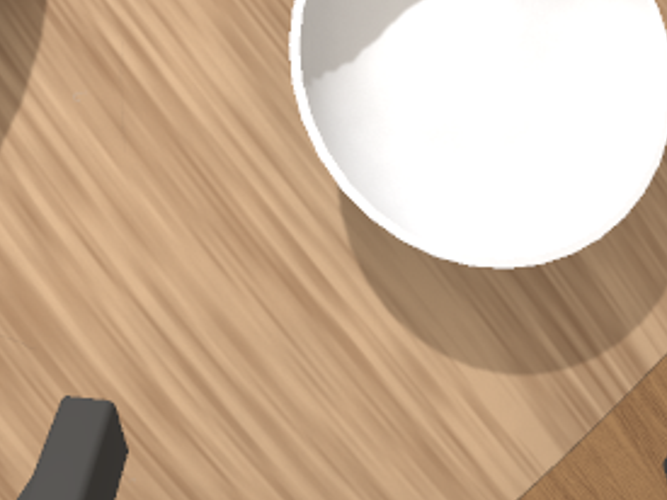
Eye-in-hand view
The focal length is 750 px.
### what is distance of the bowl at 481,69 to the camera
25.0 centimeters

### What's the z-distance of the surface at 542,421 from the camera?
25.7 centimeters

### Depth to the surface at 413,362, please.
24.9 centimeters

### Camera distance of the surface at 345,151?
22.9 centimeters

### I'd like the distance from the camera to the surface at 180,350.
23.7 centimeters

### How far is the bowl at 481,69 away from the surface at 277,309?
10.6 centimeters

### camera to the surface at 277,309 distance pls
24.2 centimeters

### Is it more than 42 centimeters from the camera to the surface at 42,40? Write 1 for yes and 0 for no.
0

